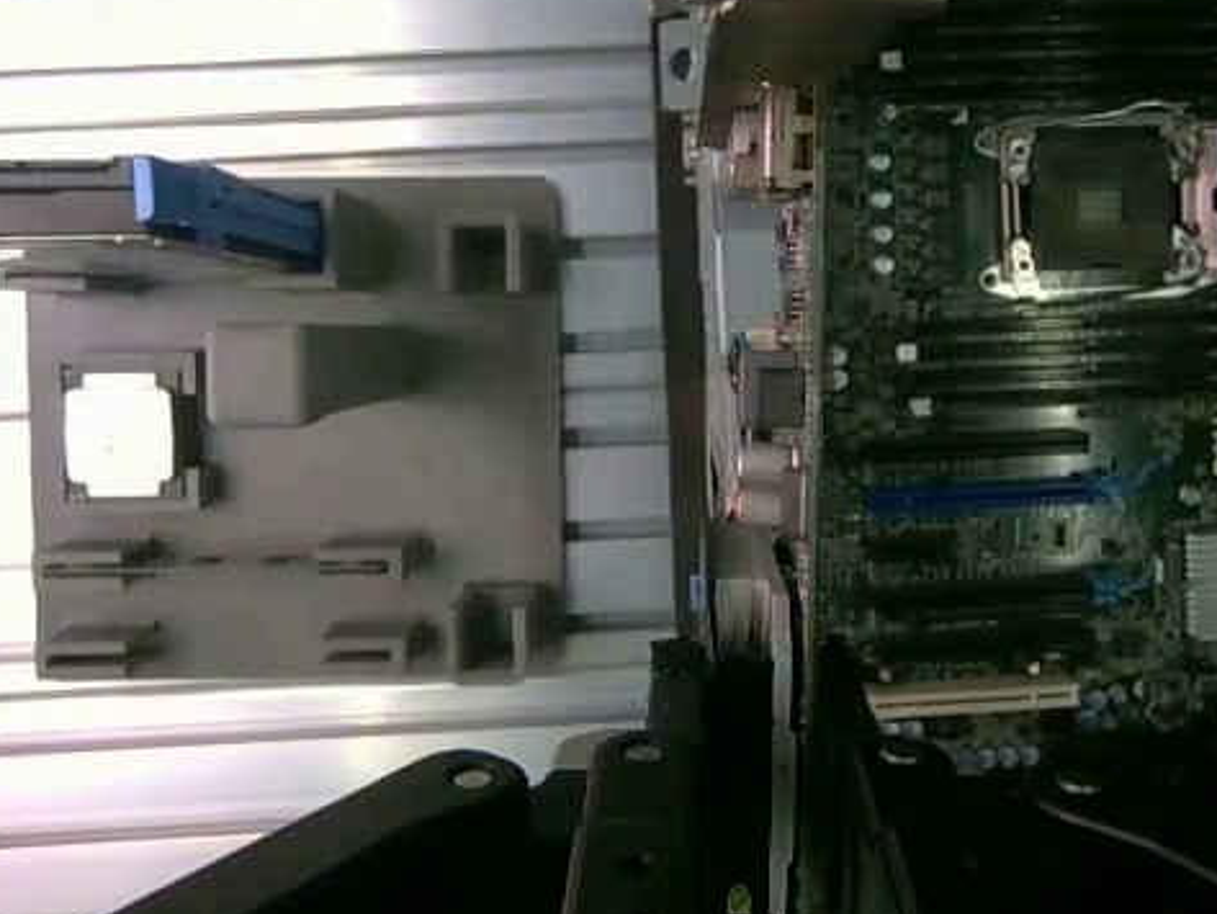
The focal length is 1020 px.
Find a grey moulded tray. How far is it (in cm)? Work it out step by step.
Position in the image: (302, 469)
Endpoints: (31, 434), (558, 429)
Span in pixels = √((558 - 31)² + (434 - 429)²) = 527 px
Actual span ≈ 21.9 cm
Depth = focal length × actual span / span in pixels = 1020 × 21.9 / 527 = 42.4 cm
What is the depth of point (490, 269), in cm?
40.4
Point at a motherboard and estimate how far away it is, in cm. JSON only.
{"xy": [1112, 225], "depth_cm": 41.3}
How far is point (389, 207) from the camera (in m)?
0.420
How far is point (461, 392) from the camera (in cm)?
42.4
